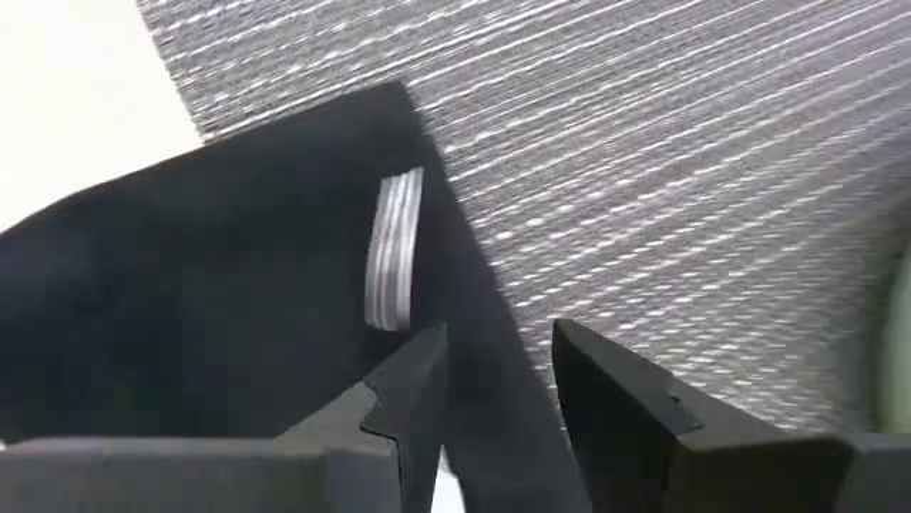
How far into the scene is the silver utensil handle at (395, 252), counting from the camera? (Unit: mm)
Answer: About 128 mm.
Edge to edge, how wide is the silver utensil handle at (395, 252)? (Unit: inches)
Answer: About 0.5 in.
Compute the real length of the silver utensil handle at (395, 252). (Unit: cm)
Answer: About 4.3 cm.
